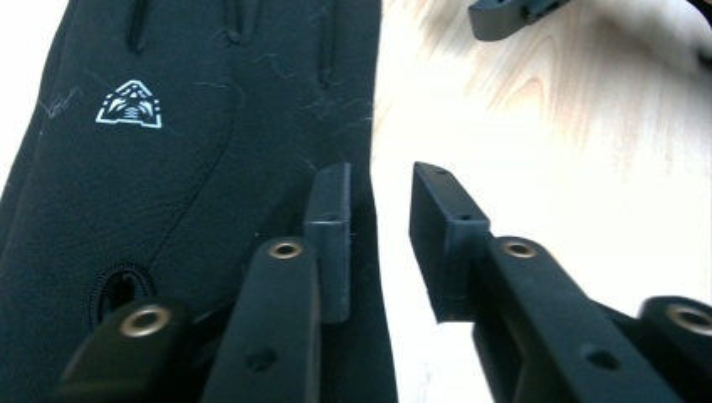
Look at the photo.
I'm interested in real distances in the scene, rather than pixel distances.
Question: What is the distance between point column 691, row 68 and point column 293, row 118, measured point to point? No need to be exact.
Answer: It's about 11 inches.

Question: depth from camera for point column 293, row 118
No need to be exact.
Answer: Around 5 inches.

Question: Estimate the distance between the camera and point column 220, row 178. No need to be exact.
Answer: About 4 inches.

